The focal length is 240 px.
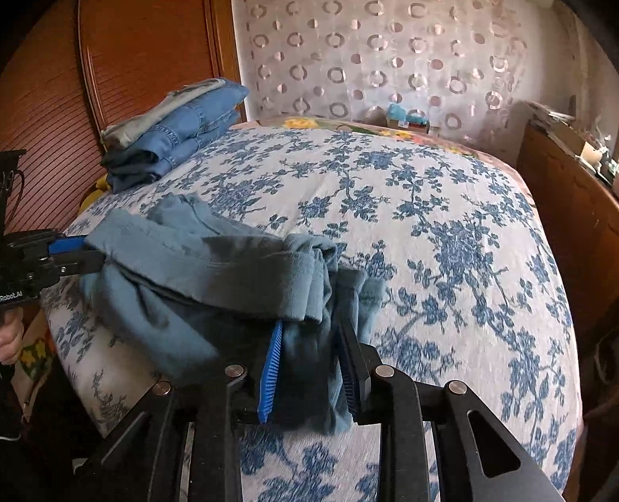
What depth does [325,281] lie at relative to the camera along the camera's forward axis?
0.442 ft

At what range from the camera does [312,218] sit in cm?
22.2

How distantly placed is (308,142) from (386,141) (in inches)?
4.95

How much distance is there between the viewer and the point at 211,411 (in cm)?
5.6

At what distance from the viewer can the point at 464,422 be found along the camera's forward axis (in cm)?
4.7

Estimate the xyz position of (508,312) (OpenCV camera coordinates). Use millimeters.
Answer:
(149, 43, 137)

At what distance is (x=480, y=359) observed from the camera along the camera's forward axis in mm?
117

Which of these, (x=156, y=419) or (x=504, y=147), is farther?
(x=504, y=147)

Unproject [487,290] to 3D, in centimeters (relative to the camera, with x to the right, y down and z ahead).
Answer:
(13.6, 2.8, 15.2)

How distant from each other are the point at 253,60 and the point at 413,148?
82.72 inches

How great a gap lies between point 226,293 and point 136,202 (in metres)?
0.263

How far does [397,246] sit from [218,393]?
0.168m

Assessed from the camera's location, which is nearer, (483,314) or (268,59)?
(483,314)

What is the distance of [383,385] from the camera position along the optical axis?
2.76 inches

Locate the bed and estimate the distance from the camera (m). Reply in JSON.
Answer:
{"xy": [449, 201], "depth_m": 0.237}

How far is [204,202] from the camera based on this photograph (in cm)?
24.1

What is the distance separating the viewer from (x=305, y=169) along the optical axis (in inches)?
11.63

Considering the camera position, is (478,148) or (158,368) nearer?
(158,368)
